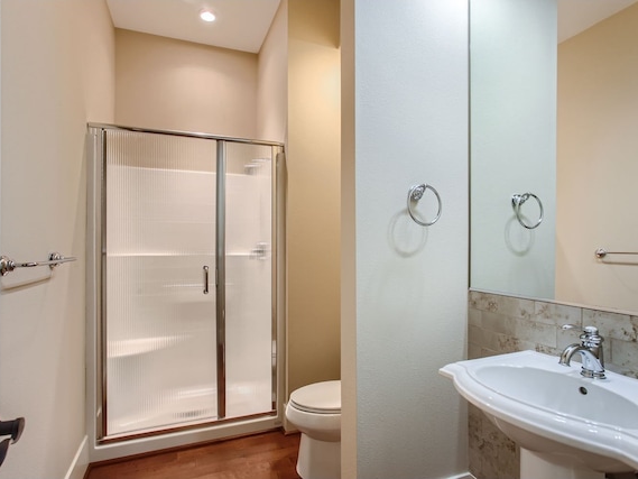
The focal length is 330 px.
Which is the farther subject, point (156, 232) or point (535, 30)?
point (156, 232)

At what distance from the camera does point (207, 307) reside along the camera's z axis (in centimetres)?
214

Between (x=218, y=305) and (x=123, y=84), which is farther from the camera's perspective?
(x=123, y=84)

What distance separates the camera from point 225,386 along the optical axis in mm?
2148

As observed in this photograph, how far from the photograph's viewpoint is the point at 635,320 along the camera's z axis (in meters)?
1.03

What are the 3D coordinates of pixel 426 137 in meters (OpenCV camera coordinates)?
(0.47, -0.44, 1.45)

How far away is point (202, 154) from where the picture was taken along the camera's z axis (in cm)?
213

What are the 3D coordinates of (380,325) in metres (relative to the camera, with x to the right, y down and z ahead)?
(0.25, 0.35, 1.36)

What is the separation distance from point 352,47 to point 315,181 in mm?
1044

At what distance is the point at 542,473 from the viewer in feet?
3.10

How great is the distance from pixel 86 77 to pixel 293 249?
1531 mm

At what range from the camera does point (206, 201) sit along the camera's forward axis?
7.02ft

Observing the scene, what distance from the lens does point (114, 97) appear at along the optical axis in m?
2.60

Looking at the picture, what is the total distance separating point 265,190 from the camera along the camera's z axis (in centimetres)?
228

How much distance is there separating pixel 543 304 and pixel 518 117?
2.76ft

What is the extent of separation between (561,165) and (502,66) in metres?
0.57

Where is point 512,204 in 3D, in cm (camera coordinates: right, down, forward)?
(89, -16, 156)

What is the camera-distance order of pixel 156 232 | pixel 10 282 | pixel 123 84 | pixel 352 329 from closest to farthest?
pixel 10 282
pixel 352 329
pixel 156 232
pixel 123 84

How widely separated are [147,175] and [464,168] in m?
1.80

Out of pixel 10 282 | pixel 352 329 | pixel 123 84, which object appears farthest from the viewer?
pixel 123 84

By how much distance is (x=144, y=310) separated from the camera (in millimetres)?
1978

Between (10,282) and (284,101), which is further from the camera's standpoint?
(284,101)

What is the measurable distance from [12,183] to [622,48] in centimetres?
205
